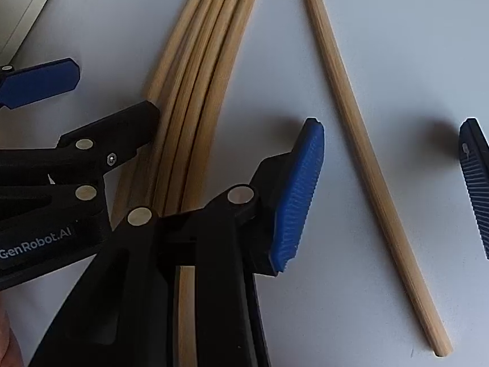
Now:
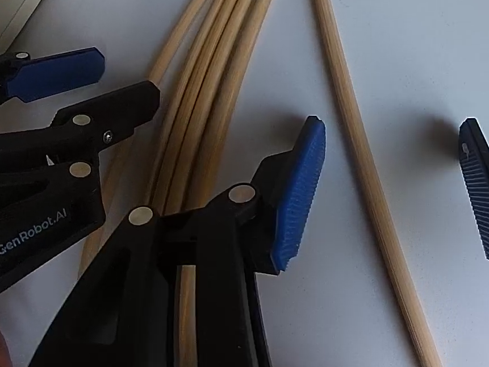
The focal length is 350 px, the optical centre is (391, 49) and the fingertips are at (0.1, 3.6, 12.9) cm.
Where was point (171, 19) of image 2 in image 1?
[167, 27]
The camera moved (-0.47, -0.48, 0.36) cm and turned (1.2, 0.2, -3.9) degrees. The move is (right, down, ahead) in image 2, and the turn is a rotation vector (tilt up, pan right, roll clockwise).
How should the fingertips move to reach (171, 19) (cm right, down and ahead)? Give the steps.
Same point in image 1: (167, 27)
Lens distortion: too large to triangulate
Depth by eye: about 15.1 cm
Right of the camera: about -11.1 cm
Down from the camera: about -1.5 cm
From the fingertips = (right, down, depth) - fingertips = (-11.1, -1.5, 15.1) - (0.1, 3.6, 12.9) = (-11.2, -5.1, 2.2) cm
Is that point where the fingertips would close? no
